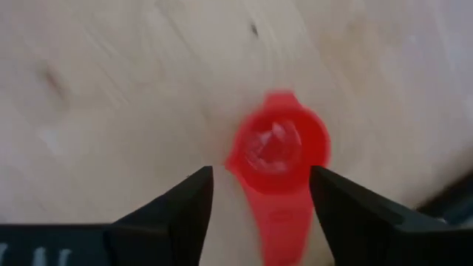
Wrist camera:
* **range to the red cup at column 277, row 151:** 16 cm
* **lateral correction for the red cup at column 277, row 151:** right
